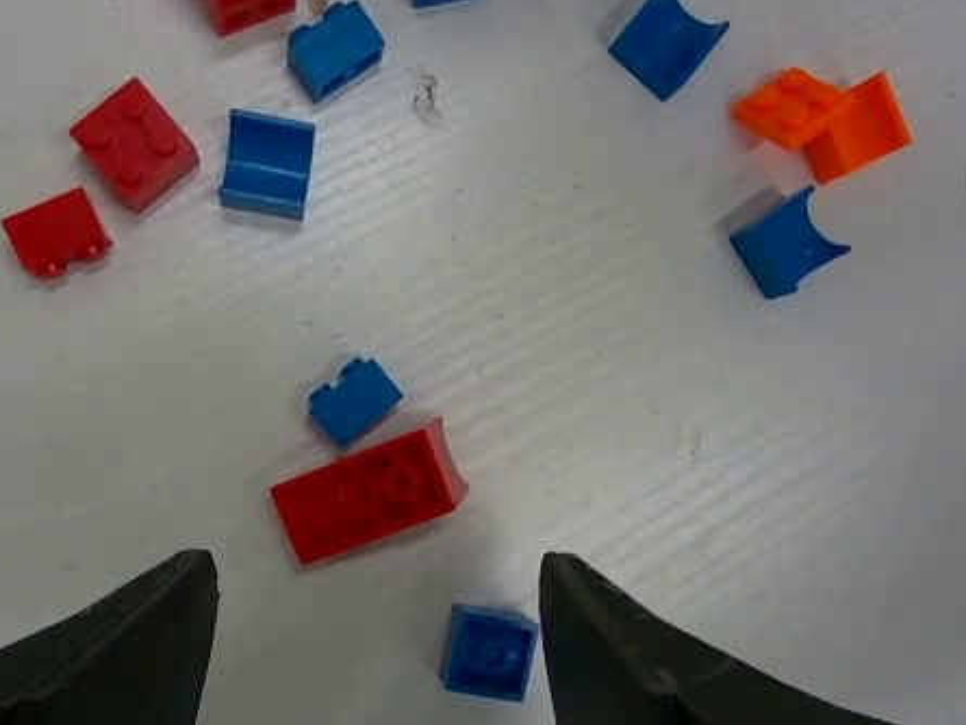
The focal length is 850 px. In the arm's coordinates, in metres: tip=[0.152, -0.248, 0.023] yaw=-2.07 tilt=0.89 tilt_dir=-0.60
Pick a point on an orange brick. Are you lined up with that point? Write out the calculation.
Orange brick: at (795, 107)
Where the gripper would land if lowered vertically: (380, 560)
Offset right in the image ≈ 0.081 m
Offset up in the image ≈ 0.089 m
Image right, in the arm's axes = (cos(yaw), sin(yaw)) = (cos(-2.07), sin(-2.07)) = (-0.479, -0.878)
Image up, in the arm's axes = (-sin(yaw), cos(yaw)) = (0.878, -0.479)
Move = offset right × image right + offset up × image up = 0.081 × (-0.479, -0.878) + 0.089 × (0.878, -0.479) = (0.039, -0.114) m
Target = tip + move = (0.152, -0.248) + (0.039, -0.114) = (0.191, -0.362) m
Length of the move = √(0.039² + (-0.114)²) = 0.120 m
Lined up (within 0.02 m)? 0.120 ≥ 0.02, so no
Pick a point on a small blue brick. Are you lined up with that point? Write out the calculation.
Small blue brick: at (491, 645)
Where the gripper would land if lowered vertically: (380, 560)
Offset right in the image ≈ 0.020 m
Offset up in the image ≈ -0.016 m
Image right, in the arm's axes = (cos(yaw), sin(yaw)) = (cos(-2.07), sin(-2.07)) = (-0.479, -0.878)
Image up, in the arm's axes = (-sin(yaw), cos(yaw)) = (0.878, -0.479)
Move = offset right × image right + offset up × image up = 0.020 × (-0.479, -0.878) + (-0.016) × (0.878, -0.479) = (-0.024, -0.010) m
Target = tip + move = (0.152, -0.248) + (-0.024, -0.010) = (0.128, -0.258) m
Length of the move = √((-0.024)² + (-0.010)²) = 0.026 m
Lined up (within 0.02 m)? 0.026 ≥ 0.02, so no
